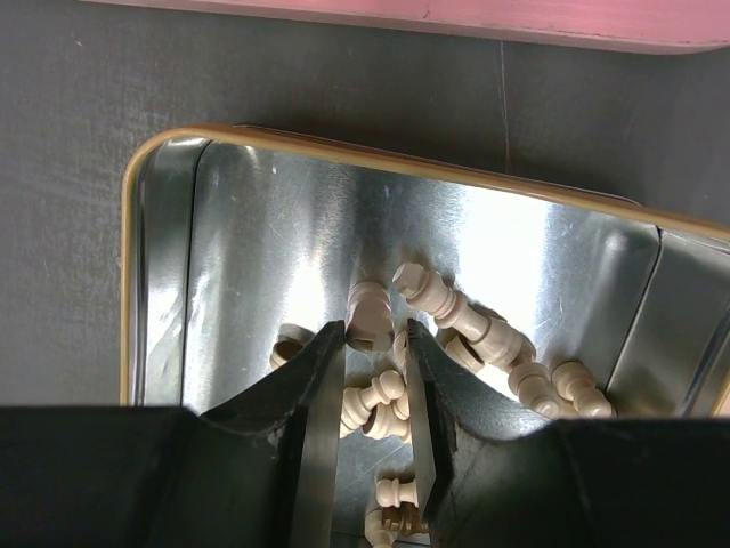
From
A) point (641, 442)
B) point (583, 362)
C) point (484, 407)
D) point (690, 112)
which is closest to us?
point (641, 442)

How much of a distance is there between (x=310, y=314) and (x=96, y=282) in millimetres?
90

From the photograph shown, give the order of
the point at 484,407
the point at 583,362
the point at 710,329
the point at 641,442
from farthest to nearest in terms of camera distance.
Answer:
the point at 583,362
the point at 710,329
the point at 484,407
the point at 641,442

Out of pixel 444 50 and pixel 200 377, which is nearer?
pixel 444 50

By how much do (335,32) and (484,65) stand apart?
5.3 cm

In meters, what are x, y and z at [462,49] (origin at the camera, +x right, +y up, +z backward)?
(0.032, 0.079, -0.155)

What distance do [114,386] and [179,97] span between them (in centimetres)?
12.9

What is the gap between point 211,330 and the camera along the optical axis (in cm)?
18.5

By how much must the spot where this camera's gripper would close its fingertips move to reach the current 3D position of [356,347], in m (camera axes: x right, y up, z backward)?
(-0.006, -0.005, 0.003)

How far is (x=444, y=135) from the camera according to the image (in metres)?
0.164

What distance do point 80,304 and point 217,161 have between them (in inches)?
3.47

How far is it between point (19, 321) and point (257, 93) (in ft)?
0.463

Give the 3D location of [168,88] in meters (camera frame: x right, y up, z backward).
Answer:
(-0.073, 0.067, -0.159)

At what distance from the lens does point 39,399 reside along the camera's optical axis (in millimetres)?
200

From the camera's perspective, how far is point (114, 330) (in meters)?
0.190

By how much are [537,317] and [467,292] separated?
0.032 metres

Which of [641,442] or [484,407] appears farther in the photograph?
[484,407]

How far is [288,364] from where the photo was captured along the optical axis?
10.3cm

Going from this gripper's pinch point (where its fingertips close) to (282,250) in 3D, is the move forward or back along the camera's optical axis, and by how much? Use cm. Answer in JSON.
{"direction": "forward", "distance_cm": 2.5}

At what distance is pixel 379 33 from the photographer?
0.504ft

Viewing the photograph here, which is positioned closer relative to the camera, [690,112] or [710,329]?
[710,329]

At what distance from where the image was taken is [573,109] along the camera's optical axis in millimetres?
161

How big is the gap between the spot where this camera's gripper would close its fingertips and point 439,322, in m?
0.030

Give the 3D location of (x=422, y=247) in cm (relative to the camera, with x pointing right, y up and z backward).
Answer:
(2.0, 1.1, -17.4)

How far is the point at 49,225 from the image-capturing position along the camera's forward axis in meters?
0.175

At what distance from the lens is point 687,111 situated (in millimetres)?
161

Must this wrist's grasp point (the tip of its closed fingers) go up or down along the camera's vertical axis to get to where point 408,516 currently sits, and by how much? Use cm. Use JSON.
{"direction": "down", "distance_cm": 9.0}
